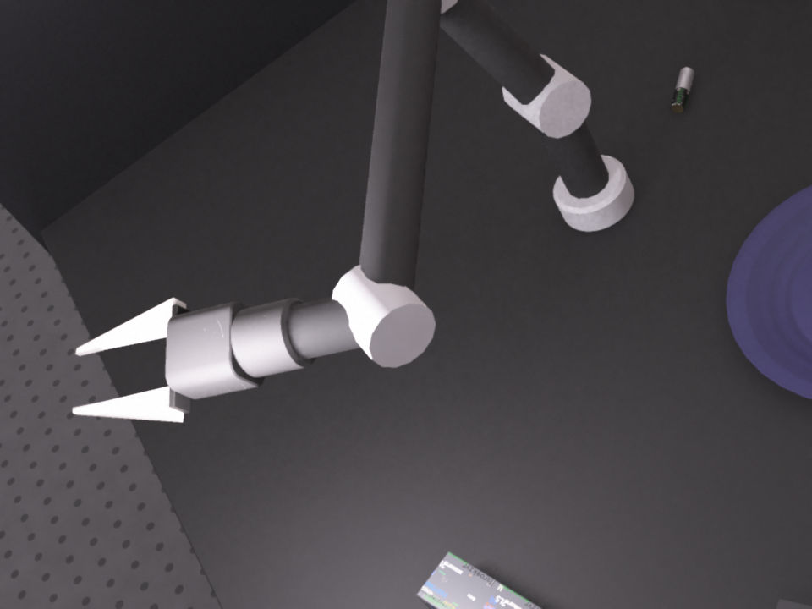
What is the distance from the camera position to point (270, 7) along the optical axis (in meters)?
1.68

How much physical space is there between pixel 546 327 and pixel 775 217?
229mm

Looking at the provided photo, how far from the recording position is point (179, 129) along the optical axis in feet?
5.64

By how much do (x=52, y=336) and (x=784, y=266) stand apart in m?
2.09

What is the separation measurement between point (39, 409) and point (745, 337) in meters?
2.00

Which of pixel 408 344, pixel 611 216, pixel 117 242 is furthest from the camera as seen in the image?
pixel 117 242

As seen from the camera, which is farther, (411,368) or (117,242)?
(117,242)

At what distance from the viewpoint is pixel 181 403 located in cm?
109.3

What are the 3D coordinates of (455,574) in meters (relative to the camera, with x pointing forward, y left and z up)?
(1.126, -0.040, -0.220)

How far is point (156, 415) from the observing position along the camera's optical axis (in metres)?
1.09

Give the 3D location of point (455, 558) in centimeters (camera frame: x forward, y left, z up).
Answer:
(113.5, -4.1, -20.9)

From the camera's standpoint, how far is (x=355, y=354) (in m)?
1.37

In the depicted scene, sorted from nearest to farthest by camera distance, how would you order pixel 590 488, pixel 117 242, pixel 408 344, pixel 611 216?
pixel 408 344 < pixel 590 488 < pixel 611 216 < pixel 117 242

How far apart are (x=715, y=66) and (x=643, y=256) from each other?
0.795 ft

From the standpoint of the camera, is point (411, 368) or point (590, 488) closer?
point (590, 488)

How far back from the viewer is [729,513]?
3.610 feet

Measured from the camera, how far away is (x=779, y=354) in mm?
1152

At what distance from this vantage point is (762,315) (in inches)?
46.61

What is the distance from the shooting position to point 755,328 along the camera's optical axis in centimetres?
117.6

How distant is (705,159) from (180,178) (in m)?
0.65

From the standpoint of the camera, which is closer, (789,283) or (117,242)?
(789,283)

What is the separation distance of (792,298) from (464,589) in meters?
0.38

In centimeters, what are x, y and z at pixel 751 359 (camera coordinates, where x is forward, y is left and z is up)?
(115.3, -28.8, -4.6)
